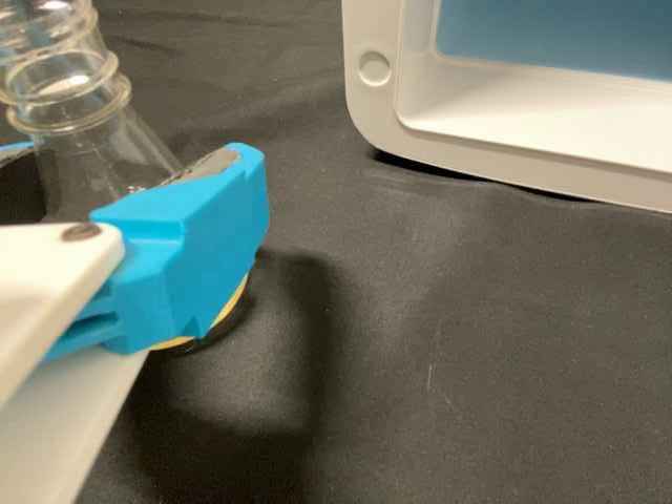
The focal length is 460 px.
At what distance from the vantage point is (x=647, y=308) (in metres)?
0.207

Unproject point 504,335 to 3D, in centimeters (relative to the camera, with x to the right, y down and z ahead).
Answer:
(7.6, 3.7, 20.3)

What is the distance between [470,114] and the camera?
0.266 meters

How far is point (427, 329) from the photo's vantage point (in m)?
0.207

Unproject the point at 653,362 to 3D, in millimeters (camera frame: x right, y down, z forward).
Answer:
(132, 45, 190)

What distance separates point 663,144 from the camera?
239 mm

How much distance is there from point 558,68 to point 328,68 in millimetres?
168

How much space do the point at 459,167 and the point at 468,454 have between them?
160 millimetres

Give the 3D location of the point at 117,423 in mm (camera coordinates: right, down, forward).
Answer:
(-87, 70, 188)

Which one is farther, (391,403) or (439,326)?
(439,326)

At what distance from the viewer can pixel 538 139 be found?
0.813 ft

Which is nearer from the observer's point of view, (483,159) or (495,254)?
(495,254)

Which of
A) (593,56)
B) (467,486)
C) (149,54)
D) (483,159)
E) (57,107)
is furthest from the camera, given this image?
(149,54)

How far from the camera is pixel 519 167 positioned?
0.254 meters

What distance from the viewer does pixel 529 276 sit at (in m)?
0.223

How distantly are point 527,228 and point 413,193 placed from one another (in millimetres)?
65

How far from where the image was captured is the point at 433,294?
8.65 inches

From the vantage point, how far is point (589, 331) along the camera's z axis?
20.2 centimetres

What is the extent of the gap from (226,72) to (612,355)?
33.3 cm

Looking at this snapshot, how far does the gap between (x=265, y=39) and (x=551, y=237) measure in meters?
0.305

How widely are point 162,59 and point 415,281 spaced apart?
31.3cm

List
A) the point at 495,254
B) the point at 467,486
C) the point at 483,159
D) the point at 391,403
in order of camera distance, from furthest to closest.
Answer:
1. the point at 483,159
2. the point at 495,254
3. the point at 391,403
4. the point at 467,486

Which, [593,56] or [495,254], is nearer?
[495,254]
